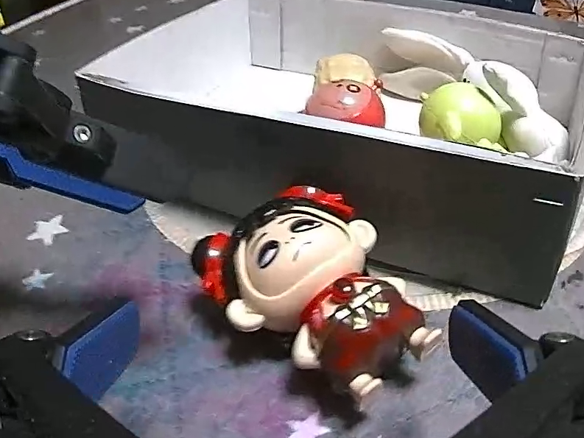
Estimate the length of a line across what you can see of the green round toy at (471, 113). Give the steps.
True span ≈ 4.6 cm
Endpoints: (422, 105), (501, 119)
Span in the image = √((501 − 422)² + (119 − 105)²) = 80 px
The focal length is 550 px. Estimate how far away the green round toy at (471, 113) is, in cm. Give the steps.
Distance from the camera = focal length × true span ÷ span in the image = 550 × 4.6 ÷ 80 = 31.6 cm
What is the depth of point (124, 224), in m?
0.302
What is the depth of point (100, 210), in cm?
31.5
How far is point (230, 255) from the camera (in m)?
0.216
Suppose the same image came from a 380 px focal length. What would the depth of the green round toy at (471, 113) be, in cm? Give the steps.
Distance from the camera = focal length × true span ÷ span in the image = 380 × 4.6 ÷ 80 = 21.8 cm
